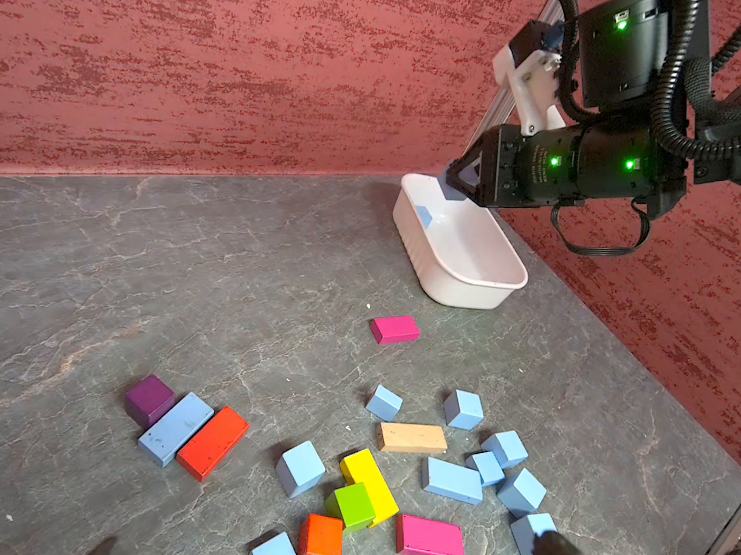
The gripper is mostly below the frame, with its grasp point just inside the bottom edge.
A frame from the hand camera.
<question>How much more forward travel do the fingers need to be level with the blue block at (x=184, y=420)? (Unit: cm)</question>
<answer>22.5 cm</answer>
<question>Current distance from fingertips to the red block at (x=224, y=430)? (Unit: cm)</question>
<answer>29.4 cm</answer>
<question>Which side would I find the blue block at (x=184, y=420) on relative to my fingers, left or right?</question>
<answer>Left</answer>
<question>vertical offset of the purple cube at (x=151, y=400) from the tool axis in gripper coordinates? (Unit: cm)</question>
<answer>Down: 12.5 cm</answer>
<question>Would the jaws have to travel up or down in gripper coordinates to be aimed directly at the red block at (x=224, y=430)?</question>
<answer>Down</answer>
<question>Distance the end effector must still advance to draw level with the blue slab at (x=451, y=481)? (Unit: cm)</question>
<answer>23.9 cm</answer>
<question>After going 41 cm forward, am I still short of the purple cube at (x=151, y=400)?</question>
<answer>No</answer>
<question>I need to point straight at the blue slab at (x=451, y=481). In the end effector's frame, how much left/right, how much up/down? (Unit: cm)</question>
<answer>Right: 12.2 cm, down: 23.3 cm</answer>
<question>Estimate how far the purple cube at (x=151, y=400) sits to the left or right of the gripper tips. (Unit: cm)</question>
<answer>Left: 15.3 cm</answer>
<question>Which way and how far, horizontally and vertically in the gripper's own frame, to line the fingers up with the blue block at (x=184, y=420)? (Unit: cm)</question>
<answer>Left: 13.0 cm, down: 14.9 cm</answer>
